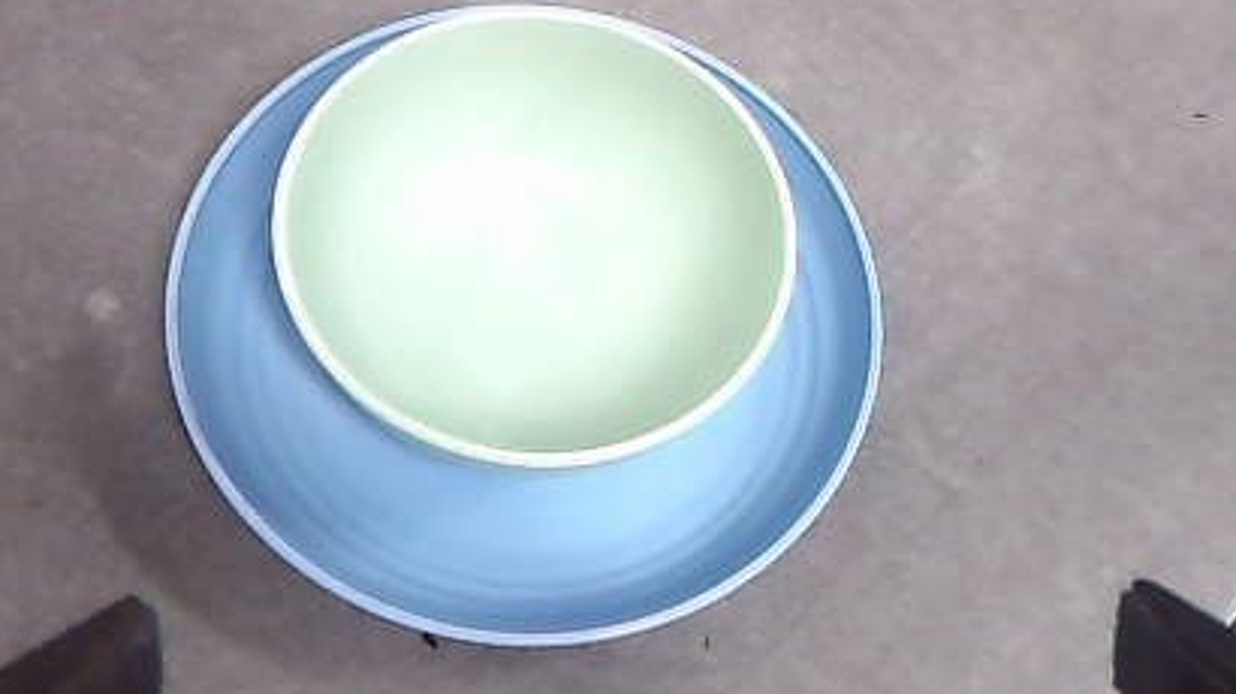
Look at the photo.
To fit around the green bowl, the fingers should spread 0.14 m.
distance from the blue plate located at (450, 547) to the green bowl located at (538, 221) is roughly 0.11 m
